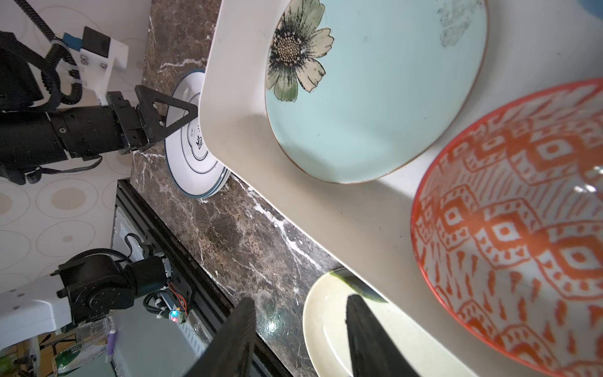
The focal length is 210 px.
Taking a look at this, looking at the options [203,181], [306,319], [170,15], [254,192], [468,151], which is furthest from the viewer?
[170,15]

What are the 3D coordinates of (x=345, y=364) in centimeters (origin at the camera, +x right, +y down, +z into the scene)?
(4.8, 17.9, 22.7)

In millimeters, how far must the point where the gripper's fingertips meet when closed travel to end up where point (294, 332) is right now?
222

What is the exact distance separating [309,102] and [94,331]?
35.51 inches

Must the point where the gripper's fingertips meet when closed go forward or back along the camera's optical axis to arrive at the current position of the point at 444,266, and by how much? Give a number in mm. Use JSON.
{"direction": "forward", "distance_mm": 31}

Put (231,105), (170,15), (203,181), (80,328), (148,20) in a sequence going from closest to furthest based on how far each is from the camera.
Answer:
(231,105) < (203,181) < (170,15) < (148,20) < (80,328)

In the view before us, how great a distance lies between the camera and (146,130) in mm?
272

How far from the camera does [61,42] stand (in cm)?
24.2

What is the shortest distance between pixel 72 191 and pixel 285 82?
622 mm

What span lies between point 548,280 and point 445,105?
4.74 inches

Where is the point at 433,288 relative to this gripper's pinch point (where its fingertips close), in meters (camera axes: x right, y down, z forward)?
(0.073, 0.002, 0.021)

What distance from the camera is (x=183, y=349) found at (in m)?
0.422

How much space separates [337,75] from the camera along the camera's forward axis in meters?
0.218

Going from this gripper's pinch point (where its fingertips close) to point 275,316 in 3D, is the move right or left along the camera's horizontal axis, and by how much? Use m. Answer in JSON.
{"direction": "left", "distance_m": 0.034}

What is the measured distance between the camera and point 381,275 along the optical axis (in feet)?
0.511

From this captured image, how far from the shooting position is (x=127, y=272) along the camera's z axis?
0.378 m

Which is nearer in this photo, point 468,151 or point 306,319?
point 468,151

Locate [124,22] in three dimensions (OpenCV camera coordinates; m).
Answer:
(-0.390, -0.339, 0.465)

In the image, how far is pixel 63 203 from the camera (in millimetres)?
515

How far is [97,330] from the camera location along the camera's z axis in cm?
64.1

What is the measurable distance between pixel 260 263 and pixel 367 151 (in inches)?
8.11

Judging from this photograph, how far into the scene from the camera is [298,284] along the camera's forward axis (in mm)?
268

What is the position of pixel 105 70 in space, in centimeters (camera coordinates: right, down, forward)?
(-26.0, -14.5, 28.1)

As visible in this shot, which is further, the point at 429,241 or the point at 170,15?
the point at 170,15

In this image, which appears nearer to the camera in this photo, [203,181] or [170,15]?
[203,181]

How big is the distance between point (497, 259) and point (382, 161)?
0.326ft

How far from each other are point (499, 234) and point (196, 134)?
0.379 m
